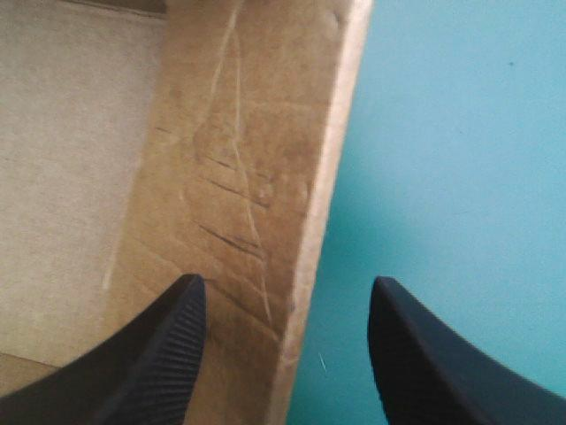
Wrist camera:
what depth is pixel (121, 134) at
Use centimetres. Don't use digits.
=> twenty-one centimetres
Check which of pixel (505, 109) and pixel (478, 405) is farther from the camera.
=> pixel (505, 109)
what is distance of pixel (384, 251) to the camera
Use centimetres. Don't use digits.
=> twenty centimetres
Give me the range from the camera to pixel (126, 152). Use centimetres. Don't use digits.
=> twenty-one centimetres
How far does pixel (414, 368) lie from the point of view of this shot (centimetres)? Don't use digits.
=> nine centimetres
